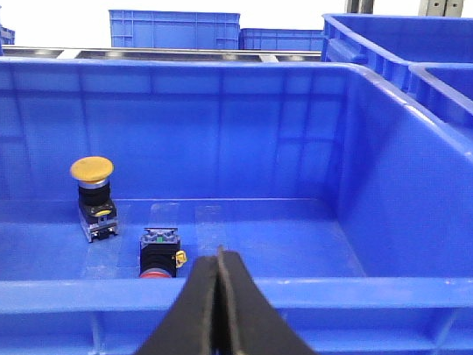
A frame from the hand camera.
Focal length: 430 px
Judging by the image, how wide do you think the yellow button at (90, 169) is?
3.8 cm

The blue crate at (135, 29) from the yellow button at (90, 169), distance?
118.4 cm

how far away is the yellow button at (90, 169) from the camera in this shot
40.7 cm

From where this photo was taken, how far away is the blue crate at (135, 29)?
148.1 cm

